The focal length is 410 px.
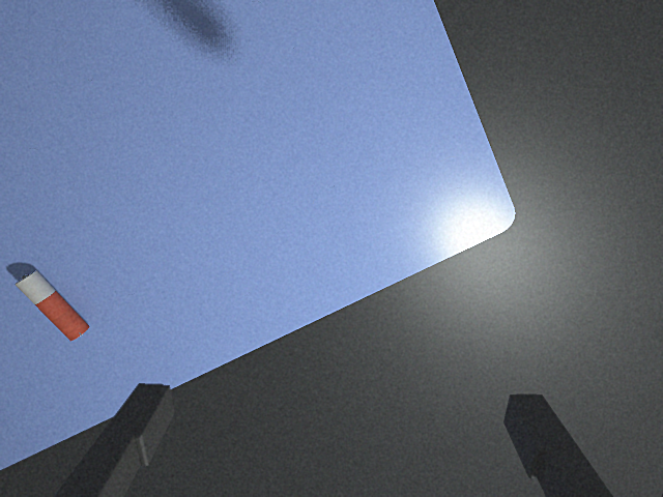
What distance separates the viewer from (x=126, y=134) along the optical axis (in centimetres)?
23.7

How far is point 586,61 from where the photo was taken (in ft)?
0.737

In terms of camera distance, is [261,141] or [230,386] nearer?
[261,141]

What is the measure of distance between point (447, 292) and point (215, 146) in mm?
175

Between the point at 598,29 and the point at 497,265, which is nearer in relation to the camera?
the point at 598,29

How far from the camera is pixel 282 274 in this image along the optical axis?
10.78 inches

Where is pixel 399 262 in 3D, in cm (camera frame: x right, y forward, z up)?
(4.4, 27.1, -0.9)

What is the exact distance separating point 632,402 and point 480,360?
0.431 ft

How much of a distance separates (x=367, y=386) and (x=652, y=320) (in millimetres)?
207

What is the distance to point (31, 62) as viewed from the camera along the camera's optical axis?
0.726 feet

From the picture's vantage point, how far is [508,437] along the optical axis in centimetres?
33.6

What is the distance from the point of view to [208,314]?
0.285 meters

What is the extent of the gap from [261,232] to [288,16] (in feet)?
0.400

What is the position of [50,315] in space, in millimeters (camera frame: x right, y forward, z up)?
(-182, 268, -43)

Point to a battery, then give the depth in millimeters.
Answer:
(52,304), 267 millimeters

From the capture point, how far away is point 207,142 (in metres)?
0.239

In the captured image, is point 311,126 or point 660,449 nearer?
point 311,126

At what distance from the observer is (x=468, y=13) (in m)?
0.215
